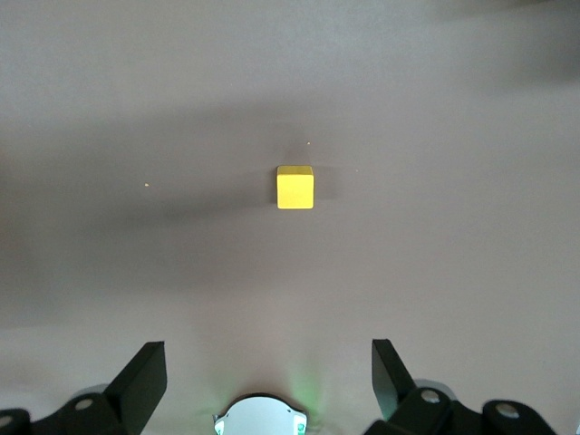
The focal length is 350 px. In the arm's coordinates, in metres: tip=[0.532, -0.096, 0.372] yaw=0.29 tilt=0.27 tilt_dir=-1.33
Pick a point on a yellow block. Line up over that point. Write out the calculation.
Yellow block: at (294, 180)
Spot straight below the gripper: (285, 161)
Offset right in the picture ≈ 0.014 m
Offset up in the picture ≈ -0.016 m
Picture right, in the arm's axes = (cos(yaw), sin(yaw)) = (cos(0.29), sin(0.29)) = (0.958, 0.286)
Picture up, in the arm's axes = (-sin(yaw), cos(yaw)) = (-0.286, 0.958)
Move = offset right × picture right + offset up × picture up = 0.014 × (0.958, 0.286) + (-0.016) × (-0.286, 0.958) = (0.018, -0.011) m
Target = tip + move = (0.532, -0.096) + (0.018, -0.011) = (0.550, -0.107) m
Distance to move = √(0.018² + (-0.011)²) = 0.021 m
Lined up to begin with (within 0.02 m)? 0.021 ≥ 0.02, so no
